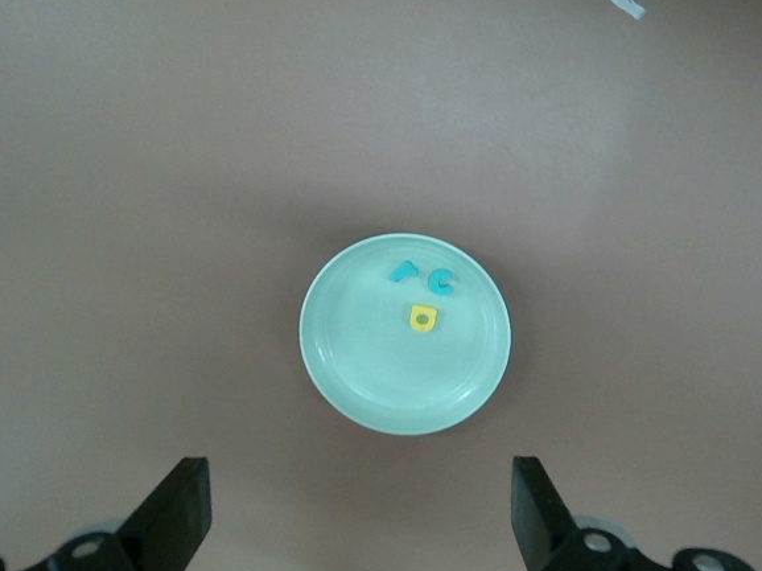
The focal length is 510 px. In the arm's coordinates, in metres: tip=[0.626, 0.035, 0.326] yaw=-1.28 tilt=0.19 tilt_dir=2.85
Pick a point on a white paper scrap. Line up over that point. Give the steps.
White paper scrap: at (621, 0)
Going straight down, the gripper lands at: (420, 255)
Gap right in the image ≈ 0.169 m
Gap up in the image ≈ 0.215 m
Image right, in the arm's axes = (cos(yaw), sin(yaw)) = (cos(-1.28), sin(-1.28)) = (0.287, -0.958)
Image up, in the arm's axes = (-sin(yaw), cos(yaw)) = (0.958, 0.287)
Move = gap right × image right + gap up × image up = 0.169 × (0.287, -0.958) + 0.215 × (0.958, 0.287) = (0.254, -0.100) m
New position = tip + move = (0.626, 0.035) + (0.254, -0.100) = (0.880, -0.065) m
Length of the move = √(0.254² + (-0.100)²) = 0.273 m
Already lined up (within 0.02 m)? 0.273 ≥ 0.02, so no
